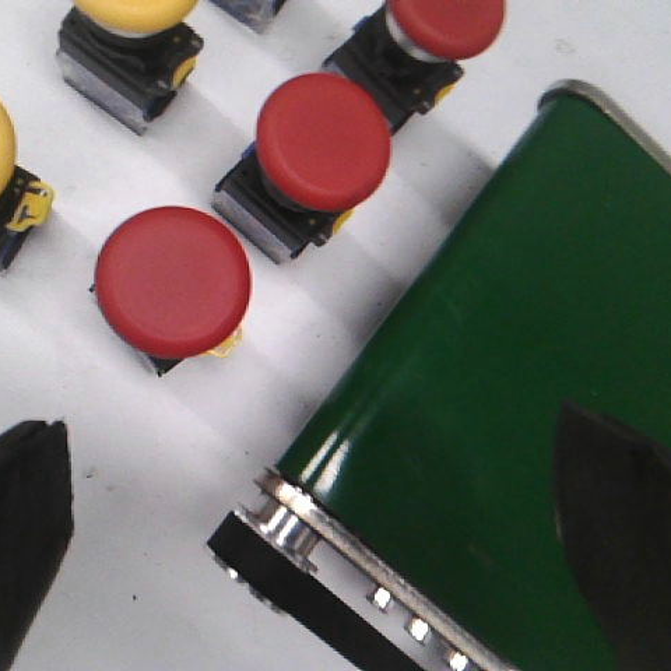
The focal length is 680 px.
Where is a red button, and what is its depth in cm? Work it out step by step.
Position in the image: (172, 269)
Endpoints: (95, 283), (249, 283)
Size in the image = 249 - 95 = 154 px
Physical size ≈ 3.7 cm
Depth = focal length * physical size / size in the image = 680 * 3.7 / 154 = 16.3 cm
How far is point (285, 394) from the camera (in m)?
0.249
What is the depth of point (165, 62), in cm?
21.3
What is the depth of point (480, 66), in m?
0.290
